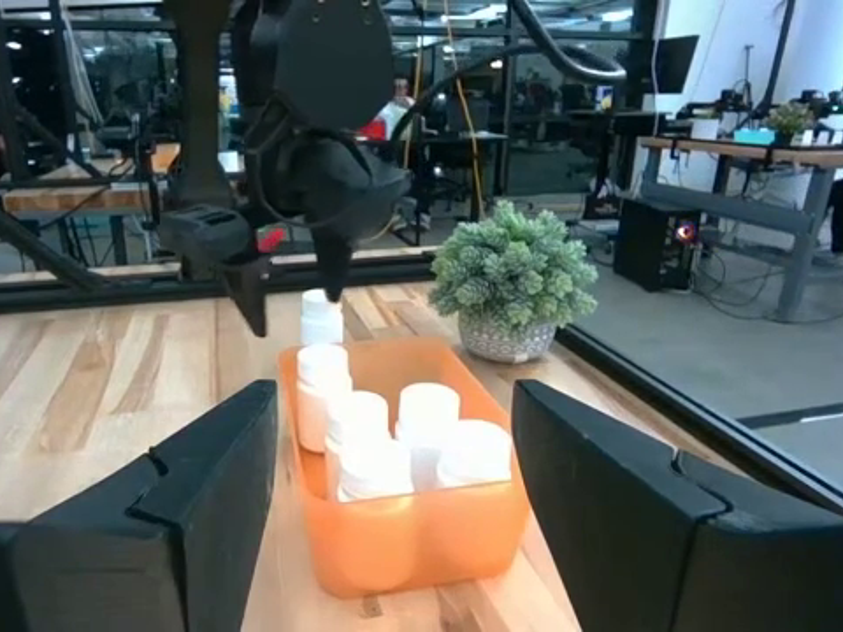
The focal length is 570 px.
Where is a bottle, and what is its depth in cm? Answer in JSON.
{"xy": [324, 359], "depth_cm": 40.4}
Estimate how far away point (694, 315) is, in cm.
314.1
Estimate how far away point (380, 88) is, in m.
0.295
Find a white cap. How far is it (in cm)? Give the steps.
Pixel: (374, 459)
Opposite edges: (341, 471), (409, 467)
Apparent span = √((409 − 341)² + (471 − 467)²) = 68 px
Actual span ≈ 3.7 cm
Distance from the camera = focal length × actual span / apparent span = 570 × 3.7 / 68 = 31.0 cm
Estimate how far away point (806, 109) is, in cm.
292.3
